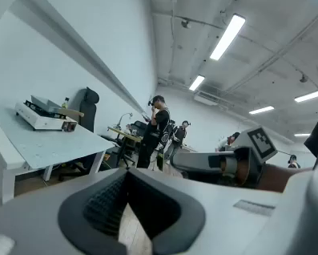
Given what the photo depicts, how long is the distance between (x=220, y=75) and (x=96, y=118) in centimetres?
389.2

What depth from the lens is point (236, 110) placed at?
5.167m

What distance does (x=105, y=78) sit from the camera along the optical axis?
4.815 ft

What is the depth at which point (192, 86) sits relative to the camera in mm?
4101

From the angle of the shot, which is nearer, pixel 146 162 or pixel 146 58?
pixel 146 162

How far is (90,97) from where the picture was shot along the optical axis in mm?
1166

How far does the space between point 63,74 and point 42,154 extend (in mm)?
858

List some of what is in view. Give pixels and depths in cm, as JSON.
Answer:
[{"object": "stove", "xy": [48, 116], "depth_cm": 45.0}]

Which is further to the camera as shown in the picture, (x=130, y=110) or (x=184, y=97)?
(x=184, y=97)

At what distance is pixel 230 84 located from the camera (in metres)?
3.995

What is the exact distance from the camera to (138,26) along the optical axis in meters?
1.465

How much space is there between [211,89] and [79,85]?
192.12 inches

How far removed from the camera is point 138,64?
82.99 inches

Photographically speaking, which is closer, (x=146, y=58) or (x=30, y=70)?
(x=30, y=70)

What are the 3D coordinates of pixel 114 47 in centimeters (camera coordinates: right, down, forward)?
(-47.4, -93.1, 115.3)

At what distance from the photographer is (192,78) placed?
4.360m

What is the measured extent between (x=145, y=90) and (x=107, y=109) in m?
1.738

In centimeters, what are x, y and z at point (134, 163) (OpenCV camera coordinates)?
(-52.3, 80.1, 264.3)
